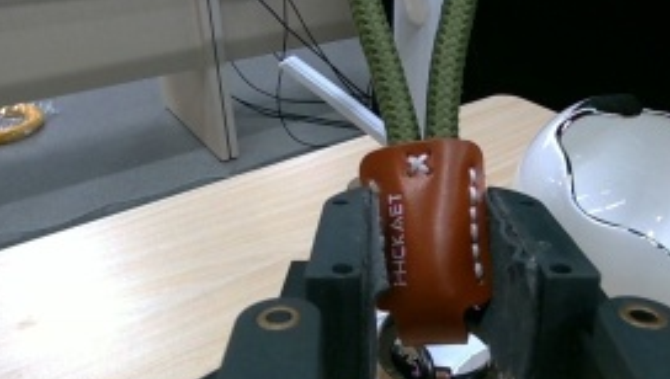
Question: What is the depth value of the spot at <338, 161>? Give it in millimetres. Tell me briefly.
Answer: The spot at <338, 161> sits 485 millimetres from the camera.

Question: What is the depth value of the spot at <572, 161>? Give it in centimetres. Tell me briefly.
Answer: Looking through the camera, the spot at <572, 161> is about 30.7 centimetres away.

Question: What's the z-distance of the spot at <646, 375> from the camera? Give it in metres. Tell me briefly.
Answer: The spot at <646, 375> appears at a camera distance of 0.055 metres.

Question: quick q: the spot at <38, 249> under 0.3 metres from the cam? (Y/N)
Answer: N

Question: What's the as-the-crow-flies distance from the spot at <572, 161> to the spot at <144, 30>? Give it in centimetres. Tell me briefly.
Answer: The 3D distance between the spot at <572, 161> and the spot at <144, 30> comes to 139.6 centimetres.

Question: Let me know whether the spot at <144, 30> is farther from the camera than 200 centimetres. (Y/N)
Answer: N

